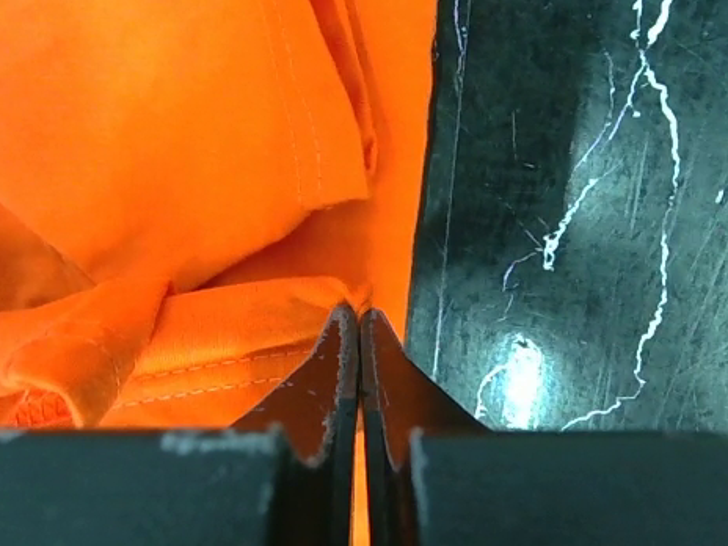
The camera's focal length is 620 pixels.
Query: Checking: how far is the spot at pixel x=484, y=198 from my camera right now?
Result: Roughly 0.164 m from the viewpoint.
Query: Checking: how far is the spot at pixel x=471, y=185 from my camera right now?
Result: Roughly 0.164 m from the viewpoint.
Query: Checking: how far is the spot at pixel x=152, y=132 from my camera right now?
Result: Roughly 0.157 m from the viewpoint.
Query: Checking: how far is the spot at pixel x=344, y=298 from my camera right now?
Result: Roughly 0.152 m from the viewpoint.
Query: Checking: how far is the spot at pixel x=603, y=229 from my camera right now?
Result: Roughly 0.160 m from the viewpoint.
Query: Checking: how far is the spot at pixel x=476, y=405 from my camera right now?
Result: Roughly 0.187 m from the viewpoint.
